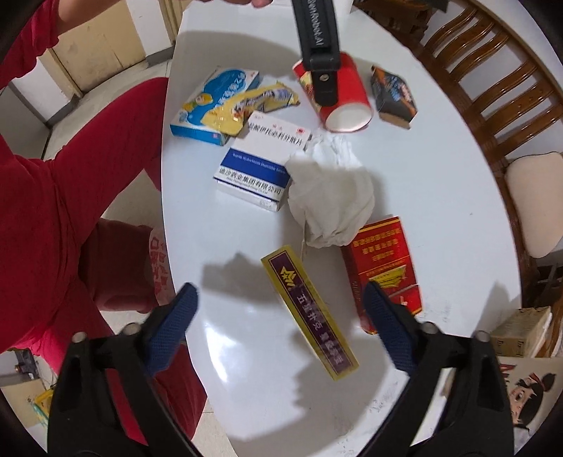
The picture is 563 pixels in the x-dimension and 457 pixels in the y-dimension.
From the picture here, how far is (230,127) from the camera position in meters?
0.17

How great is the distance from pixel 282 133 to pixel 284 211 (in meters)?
0.07

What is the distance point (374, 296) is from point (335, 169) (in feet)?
0.39

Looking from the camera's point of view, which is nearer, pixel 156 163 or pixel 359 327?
pixel 359 327

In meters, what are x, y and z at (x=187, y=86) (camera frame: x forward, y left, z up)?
(0.228, 0.128, 0.188)

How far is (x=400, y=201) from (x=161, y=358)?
232 mm

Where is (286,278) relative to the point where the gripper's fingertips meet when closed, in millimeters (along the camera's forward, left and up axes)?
(-13, -2, 7)

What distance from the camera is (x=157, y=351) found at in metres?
0.07

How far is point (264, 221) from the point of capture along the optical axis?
186 millimetres

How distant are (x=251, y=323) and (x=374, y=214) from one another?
0.487 feet

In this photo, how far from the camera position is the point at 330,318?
112 mm

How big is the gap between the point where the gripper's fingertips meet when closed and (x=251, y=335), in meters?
0.07

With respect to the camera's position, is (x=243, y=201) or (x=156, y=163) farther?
(x=156, y=163)

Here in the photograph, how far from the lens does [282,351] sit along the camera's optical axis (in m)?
0.16

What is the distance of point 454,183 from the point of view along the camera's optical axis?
0.21m

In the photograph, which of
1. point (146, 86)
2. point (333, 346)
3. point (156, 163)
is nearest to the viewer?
point (333, 346)

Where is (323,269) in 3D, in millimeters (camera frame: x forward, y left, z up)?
(179, -36, -37)

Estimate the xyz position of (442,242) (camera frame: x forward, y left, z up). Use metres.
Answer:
(0.191, -0.179, -0.019)

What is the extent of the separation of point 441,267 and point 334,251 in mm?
128

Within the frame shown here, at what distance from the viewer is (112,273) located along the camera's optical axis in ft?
1.30

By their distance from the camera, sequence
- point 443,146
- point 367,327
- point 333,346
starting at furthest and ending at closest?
point 443,146 → point 367,327 → point 333,346

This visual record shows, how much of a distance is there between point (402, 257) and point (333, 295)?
2.68 inches

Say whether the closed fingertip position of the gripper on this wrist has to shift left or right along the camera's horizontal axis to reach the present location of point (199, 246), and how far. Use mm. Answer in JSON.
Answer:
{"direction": "left", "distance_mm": 73}

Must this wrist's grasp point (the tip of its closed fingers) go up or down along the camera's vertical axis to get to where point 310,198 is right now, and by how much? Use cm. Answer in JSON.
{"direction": "up", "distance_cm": 5.7}

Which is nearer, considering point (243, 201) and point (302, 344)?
point (302, 344)

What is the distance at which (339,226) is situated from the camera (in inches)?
6.07

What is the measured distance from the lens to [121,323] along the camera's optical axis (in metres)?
0.63
